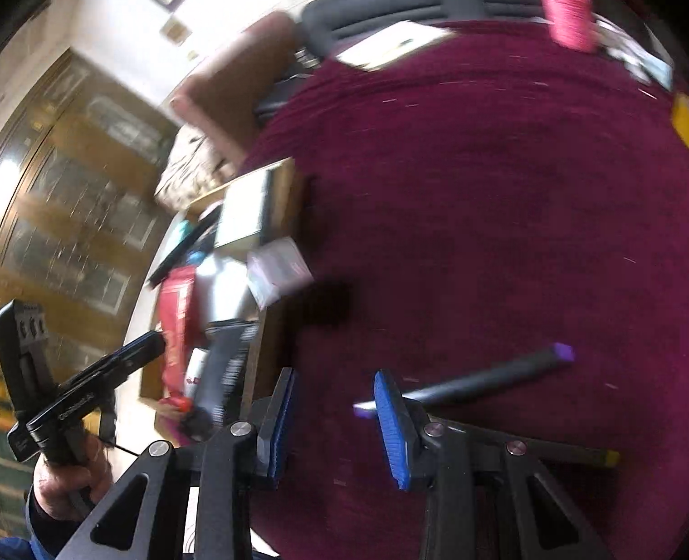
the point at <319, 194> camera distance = 31.0 cm.
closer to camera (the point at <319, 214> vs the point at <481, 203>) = The point at <481, 203>.
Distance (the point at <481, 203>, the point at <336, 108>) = 29.4 cm.
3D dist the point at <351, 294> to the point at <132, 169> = 324.2 cm.
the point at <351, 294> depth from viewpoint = 23.5 cm.
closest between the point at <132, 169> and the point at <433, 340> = The point at <433, 340>.
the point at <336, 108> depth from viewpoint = 38.0 cm.
